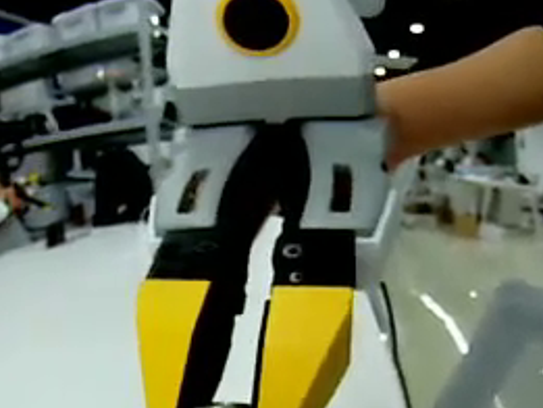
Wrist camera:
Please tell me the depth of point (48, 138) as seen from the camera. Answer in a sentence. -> Point (48, 138) sits 2.2 m from the camera.
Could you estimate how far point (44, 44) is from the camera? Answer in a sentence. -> Looking through the camera, point (44, 44) is about 2.3 m away.
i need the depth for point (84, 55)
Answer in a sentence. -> The image puts point (84, 55) at a depth of 2.5 m.
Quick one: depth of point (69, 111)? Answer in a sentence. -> The camera sees point (69, 111) at a depth of 2.3 m.
